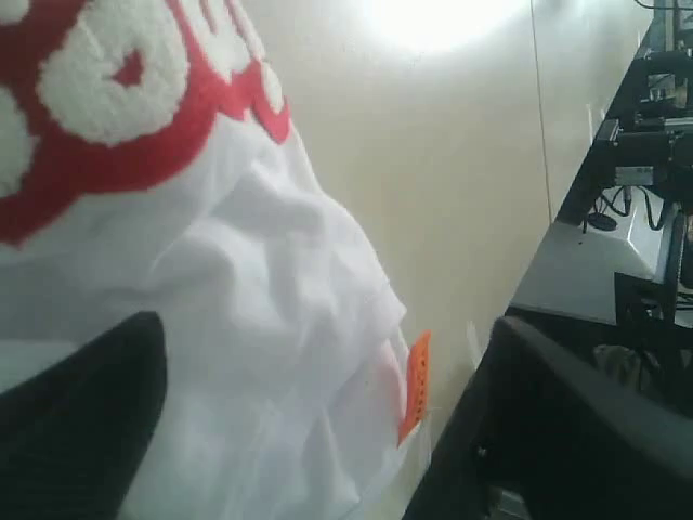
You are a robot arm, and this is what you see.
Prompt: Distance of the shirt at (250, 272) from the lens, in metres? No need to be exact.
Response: 0.16 metres

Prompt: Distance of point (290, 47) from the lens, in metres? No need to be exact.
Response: 0.28 metres

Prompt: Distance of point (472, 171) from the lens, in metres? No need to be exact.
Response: 0.50 metres

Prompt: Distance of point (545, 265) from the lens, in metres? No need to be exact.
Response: 1.31 metres

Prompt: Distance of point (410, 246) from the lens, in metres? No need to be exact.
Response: 0.40 metres

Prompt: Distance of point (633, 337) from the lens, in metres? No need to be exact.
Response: 1.31 metres

